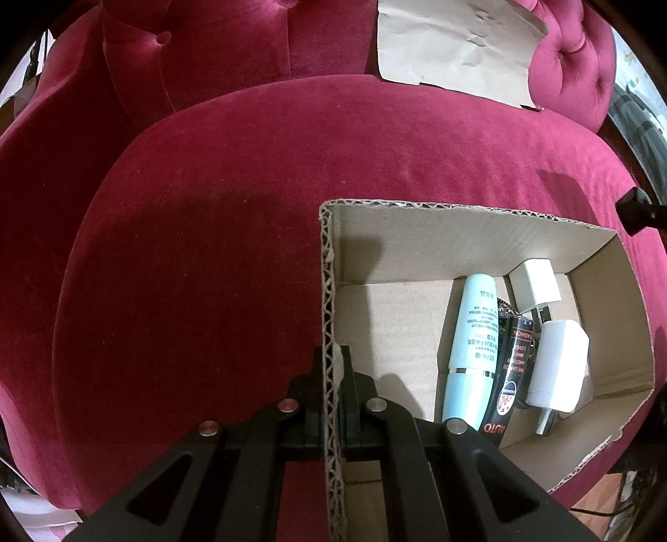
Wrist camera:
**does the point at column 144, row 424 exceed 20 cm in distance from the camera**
no

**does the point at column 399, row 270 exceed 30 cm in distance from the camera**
no

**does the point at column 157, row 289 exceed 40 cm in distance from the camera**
no

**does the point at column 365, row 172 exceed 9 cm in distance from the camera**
yes

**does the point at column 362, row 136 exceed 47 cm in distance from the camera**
no

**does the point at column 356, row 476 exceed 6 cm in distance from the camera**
yes

